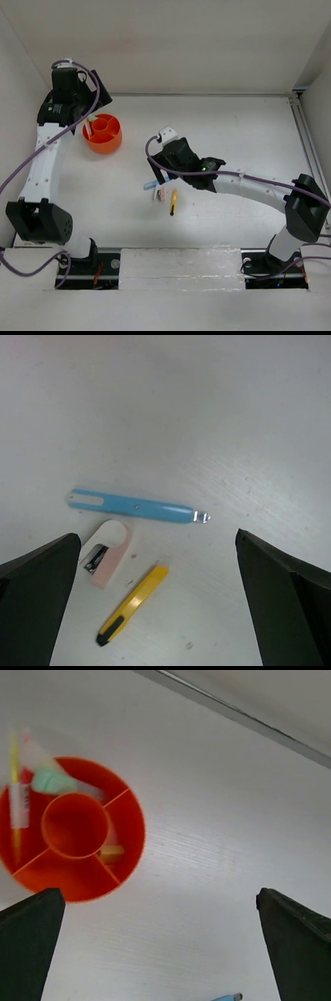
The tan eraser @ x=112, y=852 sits 0.238 metres from the gripper's fingertips.
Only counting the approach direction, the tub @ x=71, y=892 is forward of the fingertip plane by 0.106 metres.
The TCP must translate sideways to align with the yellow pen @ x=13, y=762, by 0.136 metres to the left.
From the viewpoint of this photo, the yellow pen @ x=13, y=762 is 0.289 metres away.
